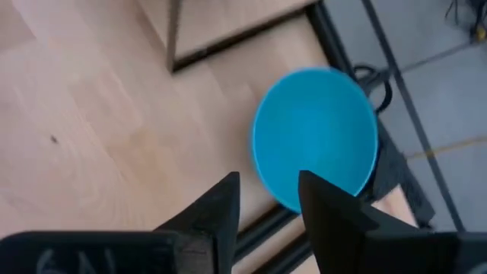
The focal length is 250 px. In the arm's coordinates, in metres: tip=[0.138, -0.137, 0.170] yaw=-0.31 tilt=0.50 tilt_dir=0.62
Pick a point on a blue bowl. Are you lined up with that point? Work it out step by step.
Blue bowl: at (316, 132)
Spot straight below the gripper: (204, 160)
Gap right in the picture ~ 0.127 m
Gap up in the picture ~ 0.033 m
Picture right, in the arm's axes = (cos(yaw), sin(yaw)) = (cos(-0.31), sin(-0.31)) = (0.952, -0.305)
Picture up, in the arm's axes = (-sin(yaw), cos(yaw)) = (0.305, 0.952)
Move = gap right * picture right + gap up * picture up = 0.127 * (0.952, -0.305) + 0.033 * (0.305, 0.952) = (0.131, -0.007) m
Target = tip + move = (0.138, -0.137) + (0.131, -0.007) = (0.269, -0.144) m
Distance to move = sqrt(0.131**2 + (-0.007)**2) = 0.131 m
Lined up (within 0.02 m)? 0.131 >= 0.02, so no
